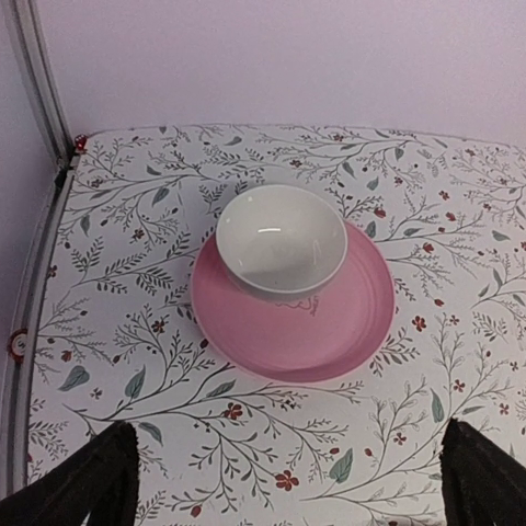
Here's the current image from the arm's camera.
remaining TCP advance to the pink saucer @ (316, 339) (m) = 0.218
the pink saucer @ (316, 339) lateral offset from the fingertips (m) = right by 0.025
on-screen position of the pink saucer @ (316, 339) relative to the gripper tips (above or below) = above
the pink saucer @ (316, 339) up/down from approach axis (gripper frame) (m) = down by 0.131
